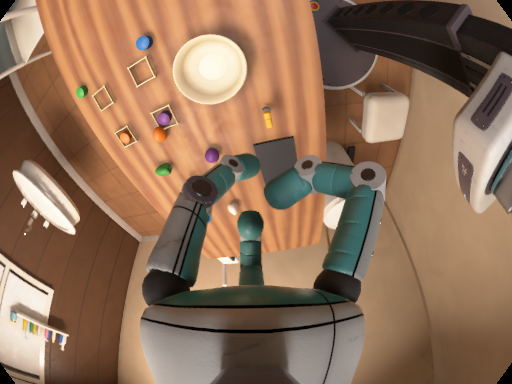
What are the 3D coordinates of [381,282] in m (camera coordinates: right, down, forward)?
(1.102, 0.795, 1.232)

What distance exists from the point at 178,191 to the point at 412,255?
1.981 metres

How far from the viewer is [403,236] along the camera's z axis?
56.31 inches

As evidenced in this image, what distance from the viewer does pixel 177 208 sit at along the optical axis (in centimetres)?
6.4

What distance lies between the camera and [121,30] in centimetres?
18.1

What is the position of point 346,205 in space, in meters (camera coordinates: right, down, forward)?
(0.032, 0.005, 0.061)

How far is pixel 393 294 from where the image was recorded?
44.03 inches

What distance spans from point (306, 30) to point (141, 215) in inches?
90.89

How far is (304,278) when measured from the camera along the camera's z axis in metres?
1.485

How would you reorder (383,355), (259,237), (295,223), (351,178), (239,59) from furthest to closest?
(383,355)
(295,223)
(239,59)
(259,237)
(351,178)

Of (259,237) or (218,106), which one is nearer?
(259,237)

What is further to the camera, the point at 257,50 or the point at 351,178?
the point at 257,50

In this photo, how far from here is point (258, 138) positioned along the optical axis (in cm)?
38.8

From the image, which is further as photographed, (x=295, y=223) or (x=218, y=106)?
(x=295, y=223)

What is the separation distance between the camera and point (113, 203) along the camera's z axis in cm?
175.1

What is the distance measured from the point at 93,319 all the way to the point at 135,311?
1.808 ft

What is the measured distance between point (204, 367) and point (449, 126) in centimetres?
143.6

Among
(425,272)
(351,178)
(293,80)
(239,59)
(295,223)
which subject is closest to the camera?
(351,178)

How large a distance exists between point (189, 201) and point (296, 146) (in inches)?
14.71

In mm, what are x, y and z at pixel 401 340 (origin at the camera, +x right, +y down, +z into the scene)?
(1189, 1213, 820)

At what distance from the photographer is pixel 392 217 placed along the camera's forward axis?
1.642m

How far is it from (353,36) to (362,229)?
0.864 m

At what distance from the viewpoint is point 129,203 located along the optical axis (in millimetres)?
1756
